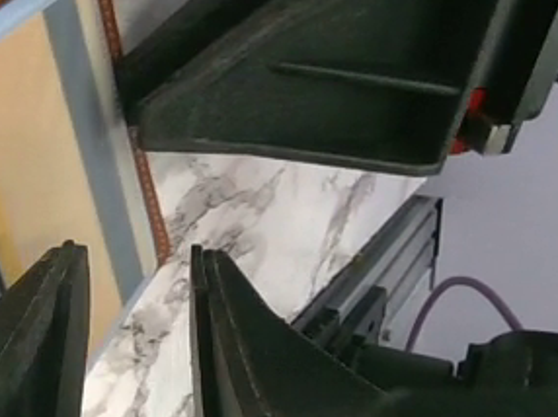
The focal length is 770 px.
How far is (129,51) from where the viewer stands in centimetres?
19.6

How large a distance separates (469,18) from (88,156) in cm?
9.7

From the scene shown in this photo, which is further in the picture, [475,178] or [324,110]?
[475,178]

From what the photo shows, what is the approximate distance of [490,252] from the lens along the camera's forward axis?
740mm

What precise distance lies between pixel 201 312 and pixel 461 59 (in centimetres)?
10.9

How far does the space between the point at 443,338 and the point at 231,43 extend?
64.4cm

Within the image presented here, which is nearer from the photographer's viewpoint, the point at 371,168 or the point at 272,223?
the point at 371,168

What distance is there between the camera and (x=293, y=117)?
19.0cm

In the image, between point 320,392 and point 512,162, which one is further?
point 512,162

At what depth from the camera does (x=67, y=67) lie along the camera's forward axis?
167mm

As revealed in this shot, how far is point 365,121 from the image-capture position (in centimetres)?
20.1

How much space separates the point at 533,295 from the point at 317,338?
1.201 ft

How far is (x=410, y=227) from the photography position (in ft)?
2.154

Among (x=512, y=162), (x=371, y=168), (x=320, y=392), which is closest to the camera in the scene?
(x=320, y=392)

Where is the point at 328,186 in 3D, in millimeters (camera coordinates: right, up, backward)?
(25, 12, -415)

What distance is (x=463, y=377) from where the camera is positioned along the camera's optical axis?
45.5 cm

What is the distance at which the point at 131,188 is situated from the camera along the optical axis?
0.672ft

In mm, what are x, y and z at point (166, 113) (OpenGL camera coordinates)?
(-26, 22, -173)

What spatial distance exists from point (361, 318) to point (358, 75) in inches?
13.43

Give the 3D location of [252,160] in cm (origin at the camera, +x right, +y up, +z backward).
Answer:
(-1.1, 1.9, -30.8)

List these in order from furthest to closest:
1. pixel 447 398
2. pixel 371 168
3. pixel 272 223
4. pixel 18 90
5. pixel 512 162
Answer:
pixel 512 162 → pixel 272 223 → pixel 371 168 → pixel 18 90 → pixel 447 398

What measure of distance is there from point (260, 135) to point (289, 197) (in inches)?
6.67

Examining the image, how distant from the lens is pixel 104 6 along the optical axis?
0.189 metres
